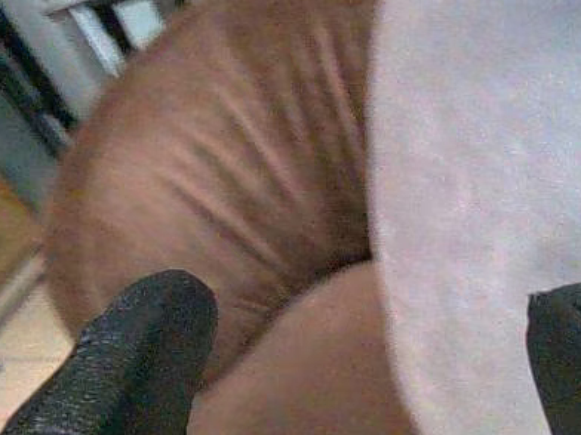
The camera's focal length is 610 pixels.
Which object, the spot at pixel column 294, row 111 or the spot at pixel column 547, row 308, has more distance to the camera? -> the spot at pixel column 294, row 111
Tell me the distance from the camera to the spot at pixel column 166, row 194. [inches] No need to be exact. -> 27 inches, roughly.
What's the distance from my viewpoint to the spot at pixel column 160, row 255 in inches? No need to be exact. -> It's about 26 inches away.
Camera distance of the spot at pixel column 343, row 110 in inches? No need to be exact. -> Its depth is about 27 inches.
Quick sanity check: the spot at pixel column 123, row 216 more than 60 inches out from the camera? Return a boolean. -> False
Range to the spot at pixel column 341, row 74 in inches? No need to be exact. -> Maybe 27 inches.
